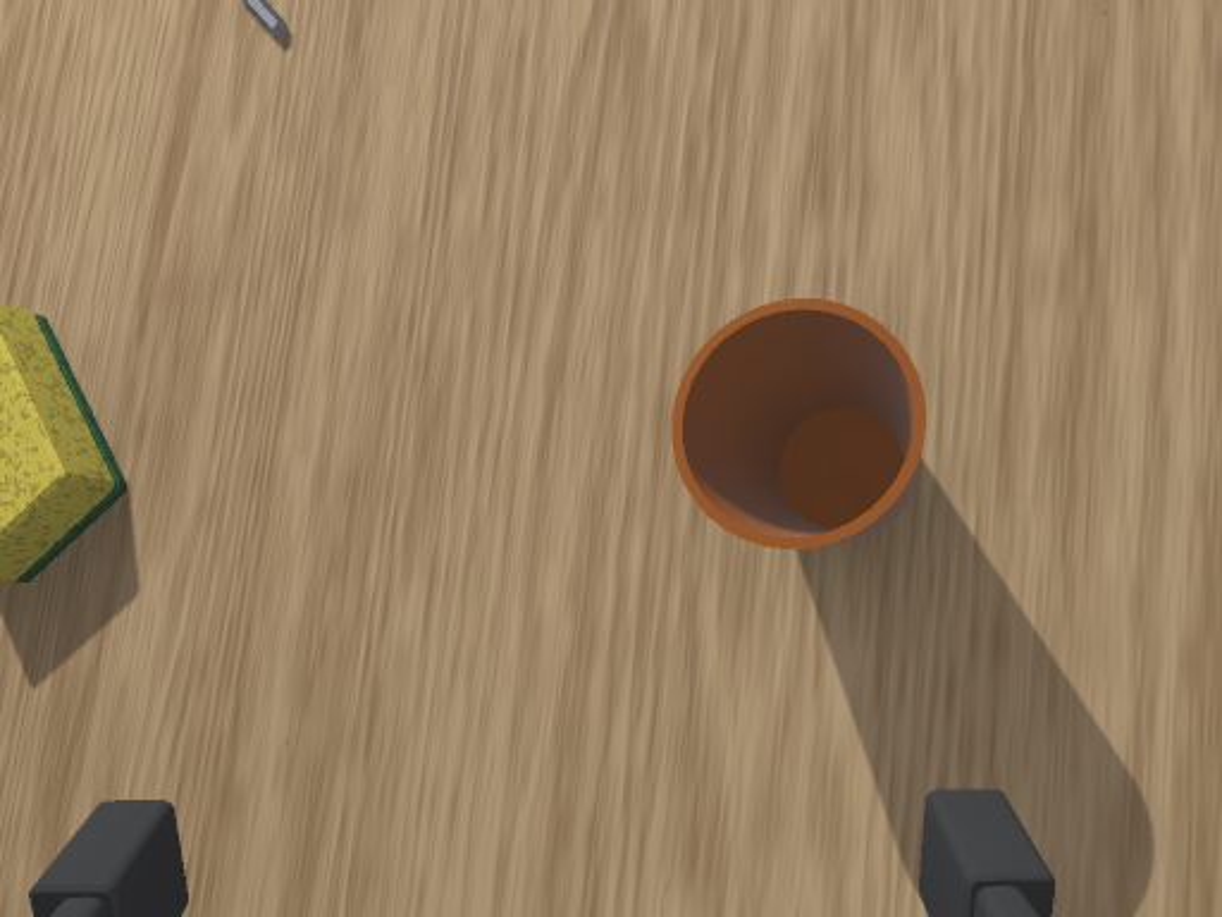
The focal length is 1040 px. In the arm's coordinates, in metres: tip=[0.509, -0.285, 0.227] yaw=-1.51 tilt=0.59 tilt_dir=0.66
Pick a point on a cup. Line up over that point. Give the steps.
Cup: pixel (800, 426)
Spot straight below the gripper: (837, 731)
Offset right in the image ≈ -0.005 m
Offset up in the image ≈ 0.096 m
Image right, in the arm's axes = (cos(yaw), sin(yaw)) = (cos(-1.51), sin(-1.51)) = (0.061, -0.998)
Image up, in the arm's axes = (-sin(yaw), cos(yaw)) = (0.998, 0.061)
Move = offset right × image right + offset up × image up = -0.005 × (0.061, -0.998) + 0.096 × (0.998, 0.061) = (0.096, 0.011) m
Target = tip + move = (0.509, -0.285) + (0.096, 0.011) = (0.605, -0.274) m
Distance to move = √(0.096² + 0.011²) = 0.097 m
Lined up before moving (within 0.02 m)? 0.097 ≥ 0.02, so no
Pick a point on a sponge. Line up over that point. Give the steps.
Sponge: pixel (46, 450)
Spot straight below the gripper: (837, 731)
Offset right in the image ≈ -0.305 m
Offset up in the image ≈ 0.110 m
Image right, in the arm's axes = (cos(yaw), sin(yaw)) = (cos(-1.51), sin(-1.51)) = (0.061, -0.998)
Image up, in the arm's axes = (-sin(yaw), cos(yaw)) = (0.998, 0.061)
Move = offset right × image right + offset up × image up = -0.305 × (0.061, -0.998) + 0.110 × (0.998, 0.061) = (0.091, 0.311) m
Target = tip + move = (0.509, -0.285) + (0.091, 0.311) = (0.600, 0.026) m
Distance to move = √(0.091² + 0.311²) = 0.324 m
Lined up before moving (within 0.02 m)? 0.324 ≥ 0.02, so no
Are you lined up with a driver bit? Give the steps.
Driver bit: pixel (268, 17)
Spot straight below the gripper: (837, 731)
Offset right in the image ≈ -0.228 m
Offset up in the image ≈ 0.301 m
Image right, in the arm's axes = (cos(yaw), sin(yaw)) = (cos(-1.51), sin(-1.51)) = (0.061, -0.998)
Image up, in the arm's axes = (-sin(yaw), cos(yaw)) = (0.998, 0.061)
Move = offset right × image right + offset up × image up = -0.228 × (0.061, -0.998) + 0.301 × (0.998, 0.061) = (0.286, 0.246) m
Target = tip + move = (0.509, -0.285) + (0.286, 0.246) = (0.795, -0.039) m
Distance to move = √(0.286² + 0.246²) = 0.377 m
Lined up (within 0.02 m)? 0.377 ≥ 0.02, so no
